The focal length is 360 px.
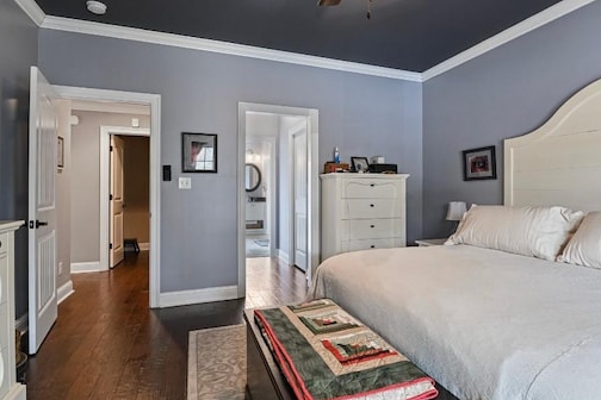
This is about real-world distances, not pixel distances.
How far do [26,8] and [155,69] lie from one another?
0.96 metres

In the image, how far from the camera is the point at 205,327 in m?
2.99

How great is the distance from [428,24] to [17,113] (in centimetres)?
339

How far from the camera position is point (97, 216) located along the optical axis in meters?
5.20

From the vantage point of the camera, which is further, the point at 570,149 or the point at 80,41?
the point at 80,41

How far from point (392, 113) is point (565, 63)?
1.93m

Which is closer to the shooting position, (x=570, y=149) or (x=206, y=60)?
(x=570, y=149)

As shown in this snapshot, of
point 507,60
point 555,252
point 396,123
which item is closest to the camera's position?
point 555,252

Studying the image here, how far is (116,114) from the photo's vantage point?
204 inches

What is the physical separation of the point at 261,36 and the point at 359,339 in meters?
3.03

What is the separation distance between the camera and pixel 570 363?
862 mm

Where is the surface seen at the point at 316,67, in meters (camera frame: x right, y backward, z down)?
(0.19, -4.00, -1.50)

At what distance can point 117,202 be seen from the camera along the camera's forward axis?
5785mm

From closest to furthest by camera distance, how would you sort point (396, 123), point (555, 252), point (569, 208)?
point (555, 252) → point (569, 208) → point (396, 123)

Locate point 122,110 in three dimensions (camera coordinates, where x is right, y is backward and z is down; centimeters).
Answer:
(-233, -494, -119)

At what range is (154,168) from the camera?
351 cm

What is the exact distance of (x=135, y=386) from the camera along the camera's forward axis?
2.13m

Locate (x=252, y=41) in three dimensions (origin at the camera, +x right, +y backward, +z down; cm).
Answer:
(-46, -356, -157)

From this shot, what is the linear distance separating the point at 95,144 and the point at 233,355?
4.01 meters

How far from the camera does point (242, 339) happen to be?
273 centimetres

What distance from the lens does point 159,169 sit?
3.52 metres

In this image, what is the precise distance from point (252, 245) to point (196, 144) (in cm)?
415

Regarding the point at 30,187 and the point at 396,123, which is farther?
the point at 396,123
